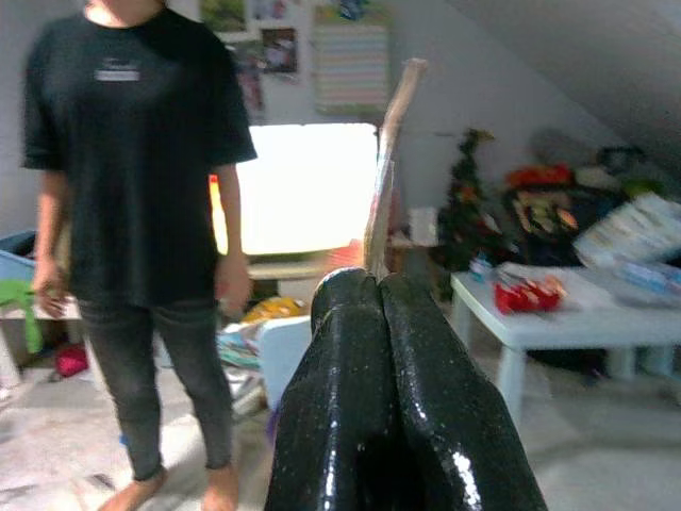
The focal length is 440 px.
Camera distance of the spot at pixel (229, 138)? 94.7cm
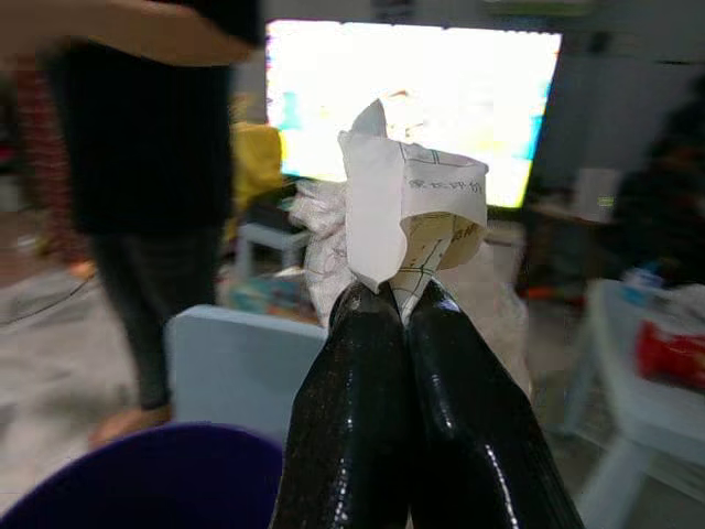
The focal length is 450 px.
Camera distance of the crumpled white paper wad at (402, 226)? 8.3cm
